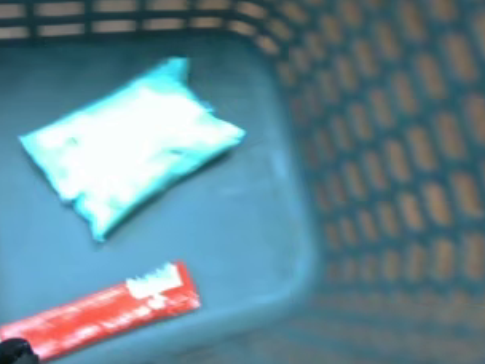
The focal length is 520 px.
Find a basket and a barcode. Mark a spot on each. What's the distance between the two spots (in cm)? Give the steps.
Basket: pixel (439, 219), depth: about 29.4 cm
Barcode: pixel (145, 286), depth: about 34.8 cm
Offset across the image: about 18.8 cm
Depth offset = 34.8 - 29.4 = 5.4 cm
Distance = sqrt(offset across the image^2 + depth offset^2) = sqrt(18.8^2 + 5.4^2) = 19.6 cm
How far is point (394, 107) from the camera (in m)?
0.314
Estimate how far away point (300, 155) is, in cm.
41.1
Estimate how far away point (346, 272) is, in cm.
36.9
